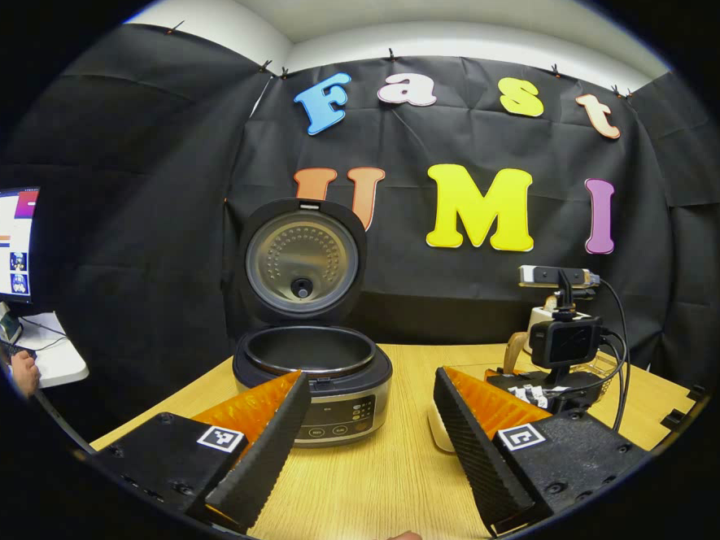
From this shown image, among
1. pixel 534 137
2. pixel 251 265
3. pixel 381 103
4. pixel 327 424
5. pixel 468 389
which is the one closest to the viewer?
pixel 468 389

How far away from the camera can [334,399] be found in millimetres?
244

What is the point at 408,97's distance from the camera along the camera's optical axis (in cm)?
71.9

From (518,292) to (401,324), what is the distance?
377mm

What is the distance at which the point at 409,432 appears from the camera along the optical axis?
31.8 centimetres

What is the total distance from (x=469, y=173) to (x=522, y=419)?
2.511 ft

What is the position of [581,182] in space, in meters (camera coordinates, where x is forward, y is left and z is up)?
(0.547, -0.695, 0.314)

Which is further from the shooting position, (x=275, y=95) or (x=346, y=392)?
(x=275, y=95)

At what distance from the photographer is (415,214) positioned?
74.2 cm

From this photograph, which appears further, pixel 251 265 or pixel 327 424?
pixel 251 265

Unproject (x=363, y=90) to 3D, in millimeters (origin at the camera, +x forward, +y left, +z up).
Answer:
(773, 3, 787)

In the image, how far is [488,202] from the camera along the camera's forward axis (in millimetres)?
660

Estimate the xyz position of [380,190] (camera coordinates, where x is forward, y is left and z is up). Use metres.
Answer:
(0.773, -0.061, 0.282)

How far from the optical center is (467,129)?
66.6 centimetres

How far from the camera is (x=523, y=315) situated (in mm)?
676

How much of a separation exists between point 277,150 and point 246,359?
2.806 ft

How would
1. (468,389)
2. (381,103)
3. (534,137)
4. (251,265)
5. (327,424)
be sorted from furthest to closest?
(381,103), (534,137), (251,265), (327,424), (468,389)

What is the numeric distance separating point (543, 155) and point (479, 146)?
0.724 feet

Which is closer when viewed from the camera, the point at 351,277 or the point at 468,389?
the point at 468,389

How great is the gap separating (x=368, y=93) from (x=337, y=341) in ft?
3.18

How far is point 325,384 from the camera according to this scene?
257 mm

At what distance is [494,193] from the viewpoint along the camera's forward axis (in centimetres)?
65.1

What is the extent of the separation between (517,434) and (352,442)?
29.9cm
